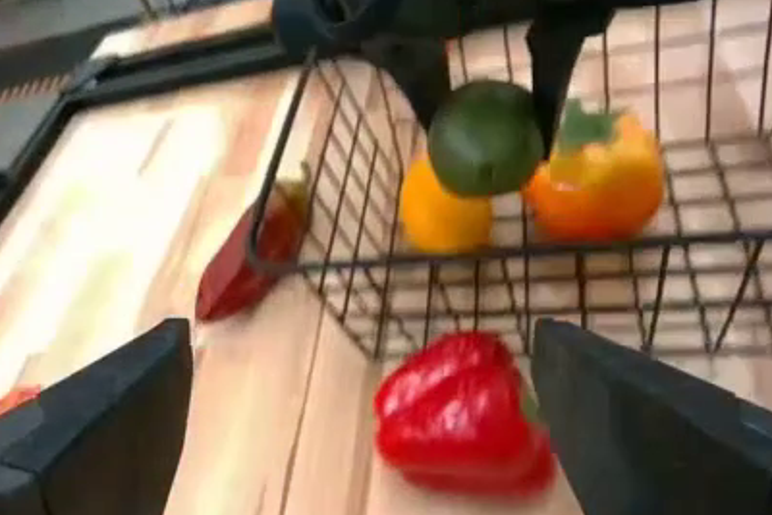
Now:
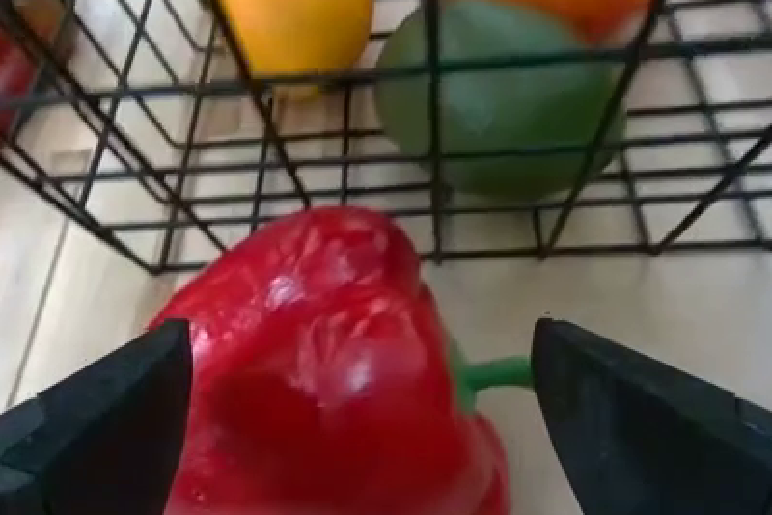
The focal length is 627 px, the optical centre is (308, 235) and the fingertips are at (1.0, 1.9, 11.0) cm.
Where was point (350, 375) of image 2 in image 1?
[477, 403]
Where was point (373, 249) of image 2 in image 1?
[489, 350]
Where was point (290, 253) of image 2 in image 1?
[449, 352]
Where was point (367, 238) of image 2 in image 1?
[487, 345]
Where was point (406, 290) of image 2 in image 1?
[505, 367]
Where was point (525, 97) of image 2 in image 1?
[581, 273]
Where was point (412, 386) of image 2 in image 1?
[506, 406]
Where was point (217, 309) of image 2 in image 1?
[412, 377]
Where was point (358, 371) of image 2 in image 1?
[481, 401]
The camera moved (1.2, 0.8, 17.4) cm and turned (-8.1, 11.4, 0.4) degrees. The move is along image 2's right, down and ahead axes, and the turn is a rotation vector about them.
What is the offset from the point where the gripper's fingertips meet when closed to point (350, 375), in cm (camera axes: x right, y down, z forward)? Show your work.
In image 1: (477, 403)
Lens distortion: small
Without the rotation = (477, 403) rotated by (8.1, -11.4, -0.4) degrees = (346, 306)
Shift in y = 306 - 375 = -69 px
Pixels from centre = 306 - 235 = 71 px
Depth = (focal length * move down - pixels from centre * move ahead) / shift = (627 * 0.8 - 71 * 17.4) / (-69) = (501.6 - 1235.4) / (-69) = -733.8 / (-69) = 10.6 cm
Right of the camera = (x - centre x) * depth / focal length = (350 - 308) * 10.6 / 627 = 0.7 cm
Down from the camera = (y - centre y) * depth / focal length = (375 - 235) * 10.6 / 627 = 2.4 cm
Offset = (right, down, depth) - fingertips = (0.7, 2.4, 10.6) - (1.0, 1.9, 11.0) = (-0.3, 0.5, -0.4) cm
Is that point where the fingertips would close? yes
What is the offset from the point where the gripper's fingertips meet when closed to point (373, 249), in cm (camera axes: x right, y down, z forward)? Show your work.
In image 1: (489, 350)
Lens distortion: small, but there's too little parallax to triangulate reliably
Depth by eye: about 11.6 cm
Right of the camera = (x - centre x) * depth / focal length = (373 - 308) * 11.6 / 627 = 1.2 cm
Down from the camera = (y - centre y) * depth / focal length = (249 - 235) * 11.6 / 627 = 0.3 cm
Offset = (right, down, depth) - fingertips = (1.2, 0.3, 11.6) - (1.0, 1.9, 11.0) = (0.2, -1.6, 0.6) cm
Is that point where the fingertips would close? maybe
